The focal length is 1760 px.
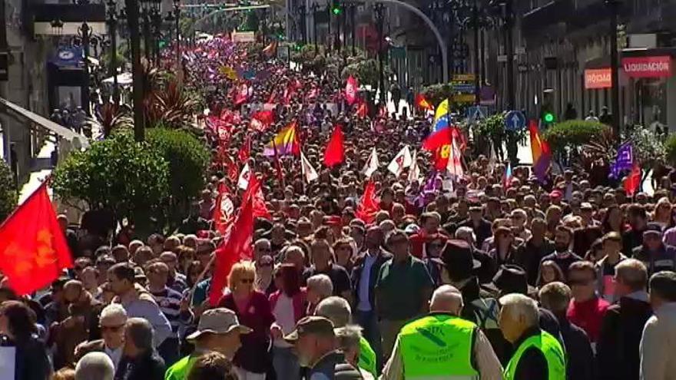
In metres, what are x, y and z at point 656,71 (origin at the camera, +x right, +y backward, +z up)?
(8.20, -45.31, 3.07)

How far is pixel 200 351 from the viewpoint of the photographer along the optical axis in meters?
8.95

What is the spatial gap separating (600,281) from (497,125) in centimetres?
2669

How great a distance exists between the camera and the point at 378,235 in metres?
14.9

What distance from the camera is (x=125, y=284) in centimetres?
1160

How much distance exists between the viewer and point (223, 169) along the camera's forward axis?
109ft

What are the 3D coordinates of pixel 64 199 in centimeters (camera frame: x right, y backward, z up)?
(-368, -2366, -13)

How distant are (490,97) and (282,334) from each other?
4777 cm

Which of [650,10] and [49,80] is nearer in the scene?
[650,10]

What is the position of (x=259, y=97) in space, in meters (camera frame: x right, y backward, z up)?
(-3.27, -73.06, 3.83)

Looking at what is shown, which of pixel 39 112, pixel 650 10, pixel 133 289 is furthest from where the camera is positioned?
pixel 39 112

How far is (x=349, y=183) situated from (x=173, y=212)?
9.17 feet

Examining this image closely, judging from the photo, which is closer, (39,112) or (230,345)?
(230,345)

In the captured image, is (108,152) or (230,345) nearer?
(230,345)

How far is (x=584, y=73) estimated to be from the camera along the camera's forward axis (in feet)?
191

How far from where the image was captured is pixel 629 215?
54.0 ft

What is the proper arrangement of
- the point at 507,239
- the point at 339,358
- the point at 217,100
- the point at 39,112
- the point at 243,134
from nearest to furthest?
the point at 339,358
the point at 507,239
the point at 243,134
the point at 39,112
the point at 217,100

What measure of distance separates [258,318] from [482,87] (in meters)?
49.3

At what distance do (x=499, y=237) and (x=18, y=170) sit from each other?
101 feet

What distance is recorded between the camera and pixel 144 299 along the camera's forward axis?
38.0 feet

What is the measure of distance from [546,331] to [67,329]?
3662mm

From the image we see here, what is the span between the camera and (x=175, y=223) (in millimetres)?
25297

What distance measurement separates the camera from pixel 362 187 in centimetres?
2575
